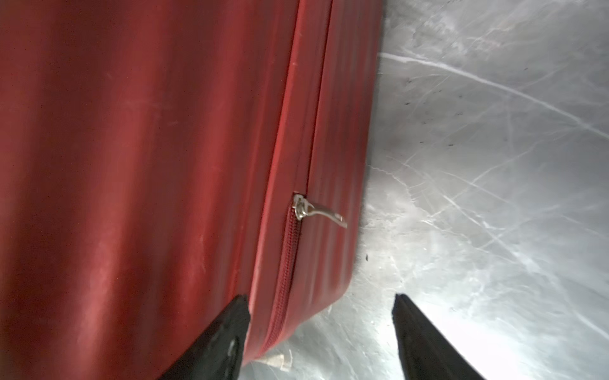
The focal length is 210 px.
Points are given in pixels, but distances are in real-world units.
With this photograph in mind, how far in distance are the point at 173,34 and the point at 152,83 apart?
0.065 ft

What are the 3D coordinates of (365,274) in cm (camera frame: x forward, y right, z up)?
(23.5, 5.2, -9.4)

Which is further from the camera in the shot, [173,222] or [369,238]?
[369,238]

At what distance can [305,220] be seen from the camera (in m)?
0.15

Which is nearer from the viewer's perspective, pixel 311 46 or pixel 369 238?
pixel 311 46

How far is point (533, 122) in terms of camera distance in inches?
6.56

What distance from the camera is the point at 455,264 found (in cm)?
18.7

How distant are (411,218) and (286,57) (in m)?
0.17

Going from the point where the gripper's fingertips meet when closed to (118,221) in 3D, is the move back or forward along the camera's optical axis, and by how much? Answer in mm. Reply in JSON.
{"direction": "back", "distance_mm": 18}

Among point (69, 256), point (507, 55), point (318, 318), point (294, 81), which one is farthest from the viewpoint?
point (318, 318)

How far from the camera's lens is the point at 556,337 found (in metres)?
0.15

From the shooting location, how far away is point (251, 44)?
10.4 centimetres

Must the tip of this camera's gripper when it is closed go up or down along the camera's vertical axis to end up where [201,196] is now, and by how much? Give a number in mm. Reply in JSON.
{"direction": "up", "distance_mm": 45}

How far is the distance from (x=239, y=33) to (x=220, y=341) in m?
0.12

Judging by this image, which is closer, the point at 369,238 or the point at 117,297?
the point at 117,297

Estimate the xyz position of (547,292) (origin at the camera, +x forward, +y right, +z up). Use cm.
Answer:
(15.2, 16.4, -7.4)

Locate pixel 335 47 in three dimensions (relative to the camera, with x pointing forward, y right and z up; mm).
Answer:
(157, 13, 94)

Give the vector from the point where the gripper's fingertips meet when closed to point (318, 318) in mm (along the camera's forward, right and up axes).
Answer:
(171, 2, -108)

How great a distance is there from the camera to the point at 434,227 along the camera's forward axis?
20.0 centimetres

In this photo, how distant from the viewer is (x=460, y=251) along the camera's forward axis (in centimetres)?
18.5

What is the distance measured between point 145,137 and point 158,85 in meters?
0.02

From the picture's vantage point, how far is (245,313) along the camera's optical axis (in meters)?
0.09

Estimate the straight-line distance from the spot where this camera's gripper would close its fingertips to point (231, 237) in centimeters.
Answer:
5.1

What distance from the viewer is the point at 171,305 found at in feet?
0.30

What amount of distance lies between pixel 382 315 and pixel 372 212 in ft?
0.33

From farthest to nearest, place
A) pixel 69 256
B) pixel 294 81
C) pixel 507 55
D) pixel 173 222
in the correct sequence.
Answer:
pixel 507 55 > pixel 294 81 > pixel 173 222 > pixel 69 256
